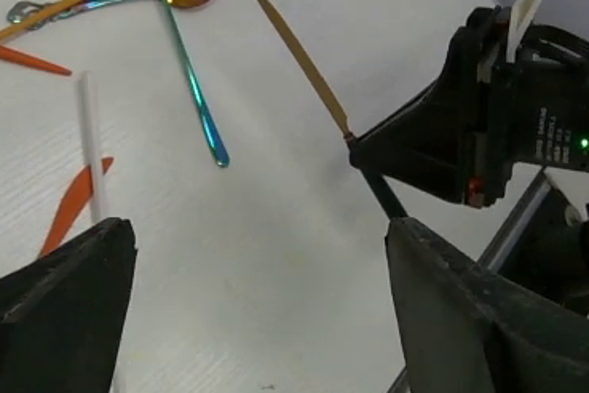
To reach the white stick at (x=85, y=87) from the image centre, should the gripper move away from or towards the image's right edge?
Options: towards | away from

away from

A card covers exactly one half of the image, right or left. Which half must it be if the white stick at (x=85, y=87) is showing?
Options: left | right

right

